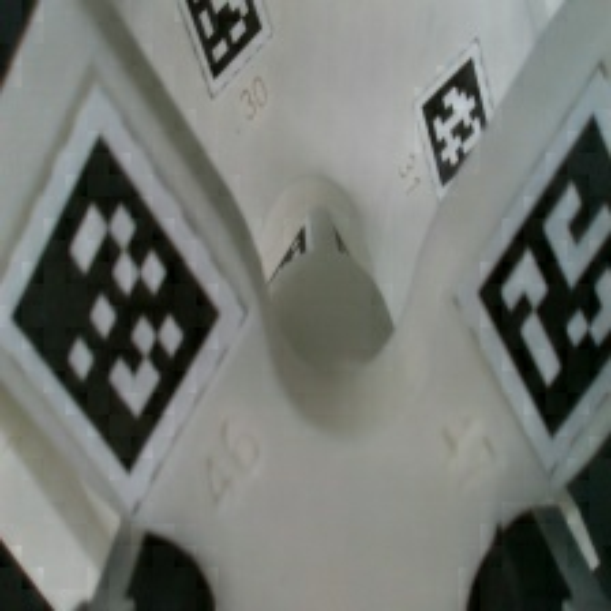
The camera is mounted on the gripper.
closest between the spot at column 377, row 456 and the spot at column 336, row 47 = spot at column 377, row 456
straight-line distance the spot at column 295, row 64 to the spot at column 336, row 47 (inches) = 0.6
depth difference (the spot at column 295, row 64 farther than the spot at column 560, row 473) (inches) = 3.5
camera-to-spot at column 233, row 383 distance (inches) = 2.4
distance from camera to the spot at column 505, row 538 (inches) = 2.7
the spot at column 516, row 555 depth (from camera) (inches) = 2.6
